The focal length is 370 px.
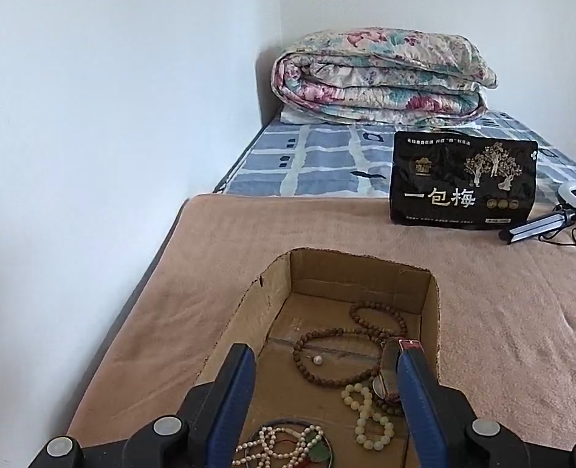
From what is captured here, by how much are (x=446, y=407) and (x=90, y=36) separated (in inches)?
18.18

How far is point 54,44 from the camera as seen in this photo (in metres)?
0.287

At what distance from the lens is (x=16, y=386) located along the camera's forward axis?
0.813 ft

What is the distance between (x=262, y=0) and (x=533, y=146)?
40.42 inches

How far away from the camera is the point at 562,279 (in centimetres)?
42.2

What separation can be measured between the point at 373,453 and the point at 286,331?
0.524 ft

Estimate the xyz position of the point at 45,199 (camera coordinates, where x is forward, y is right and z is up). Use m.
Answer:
(0.308, -0.237, 0.037)

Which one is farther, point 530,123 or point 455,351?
point 530,123

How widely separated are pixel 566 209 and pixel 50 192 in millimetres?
784

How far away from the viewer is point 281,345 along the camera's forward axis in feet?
1.200

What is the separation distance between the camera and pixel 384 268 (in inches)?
15.21

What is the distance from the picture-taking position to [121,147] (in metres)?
0.442

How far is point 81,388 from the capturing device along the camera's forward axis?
0.341m

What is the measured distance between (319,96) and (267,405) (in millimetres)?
1022

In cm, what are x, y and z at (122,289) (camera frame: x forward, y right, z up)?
(44.7, -21.5, -6.7)

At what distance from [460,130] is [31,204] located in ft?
3.964

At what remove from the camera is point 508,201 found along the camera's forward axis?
514mm

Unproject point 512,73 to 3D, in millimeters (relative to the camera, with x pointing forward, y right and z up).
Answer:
(1404, 1021, 777)

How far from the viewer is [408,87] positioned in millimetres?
1144

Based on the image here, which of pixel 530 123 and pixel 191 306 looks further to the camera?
pixel 530 123

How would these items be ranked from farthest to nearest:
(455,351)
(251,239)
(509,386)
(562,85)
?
(562,85), (251,239), (455,351), (509,386)

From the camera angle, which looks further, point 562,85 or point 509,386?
point 562,85

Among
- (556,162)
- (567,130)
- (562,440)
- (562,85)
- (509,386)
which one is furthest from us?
(567,130)
